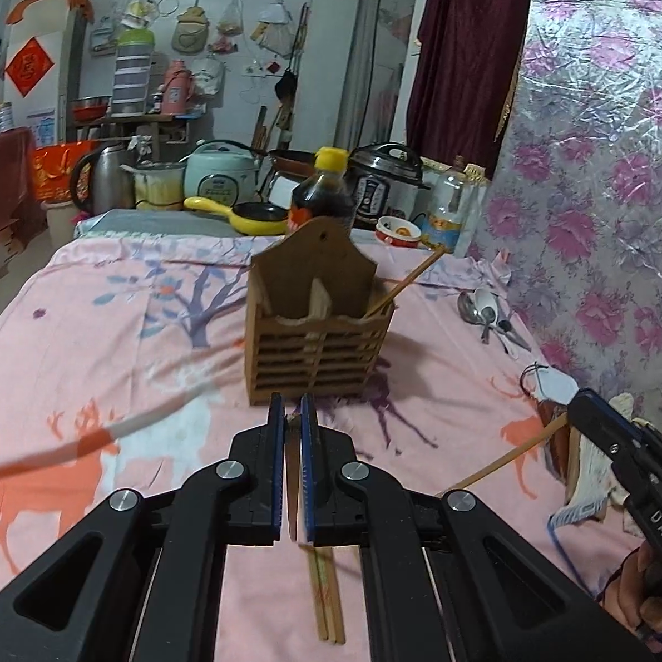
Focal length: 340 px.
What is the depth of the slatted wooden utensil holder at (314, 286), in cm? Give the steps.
Real span ≈ 19.8 cm
Edges: (320, 217), (320, 394)
Apparent span = 394 − 217 = 177 px
Depth = focal length × real span / apparent span = 340 × 19.8 / 177 = 38.0 cm
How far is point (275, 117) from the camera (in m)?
2.16
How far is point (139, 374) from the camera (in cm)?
37.8
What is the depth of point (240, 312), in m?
0.52
